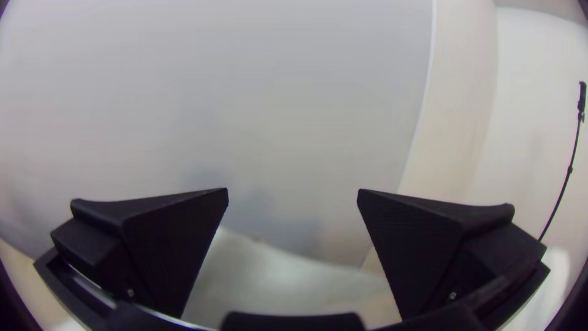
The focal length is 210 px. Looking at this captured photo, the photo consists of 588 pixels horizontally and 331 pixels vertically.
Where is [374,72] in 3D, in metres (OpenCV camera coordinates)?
(0.169, -0.143, 0.406)

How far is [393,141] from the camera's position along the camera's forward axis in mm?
490

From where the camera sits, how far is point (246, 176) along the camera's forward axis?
13.77 inches

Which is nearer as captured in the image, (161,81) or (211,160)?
(161,81)

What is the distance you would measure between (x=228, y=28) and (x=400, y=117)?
1.420 ft

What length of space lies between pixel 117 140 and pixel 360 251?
2.273 ft

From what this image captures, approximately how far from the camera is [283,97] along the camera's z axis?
13.39 inches

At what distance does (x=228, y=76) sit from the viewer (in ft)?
0.963

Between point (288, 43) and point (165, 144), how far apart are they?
25.1 centimetres

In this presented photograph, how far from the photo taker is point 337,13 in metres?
0.335

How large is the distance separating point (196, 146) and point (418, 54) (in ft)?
1.814

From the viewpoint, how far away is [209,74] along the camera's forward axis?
0.920 ft

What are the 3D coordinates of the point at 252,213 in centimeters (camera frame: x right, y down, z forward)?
(-8.0, 13.6, 37.4)

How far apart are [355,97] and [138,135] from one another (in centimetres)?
39.4

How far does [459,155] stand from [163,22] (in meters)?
0.824

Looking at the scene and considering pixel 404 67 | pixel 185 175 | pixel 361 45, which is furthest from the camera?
pixel 404 67

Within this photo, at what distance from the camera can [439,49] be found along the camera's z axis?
1.516ft

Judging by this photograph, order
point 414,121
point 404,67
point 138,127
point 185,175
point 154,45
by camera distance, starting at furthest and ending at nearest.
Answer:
point 414,121 > point 404,67 > point 185,175 > point 138,127 > point 154,45

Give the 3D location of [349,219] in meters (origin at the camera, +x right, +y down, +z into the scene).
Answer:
(0.141, 0.204, 0.502)

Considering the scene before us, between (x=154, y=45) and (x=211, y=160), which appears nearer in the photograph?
(x=154, y=45)

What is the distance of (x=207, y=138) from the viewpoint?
30.5cm

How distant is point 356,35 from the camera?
0.365m

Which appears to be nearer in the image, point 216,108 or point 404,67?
point 216,108
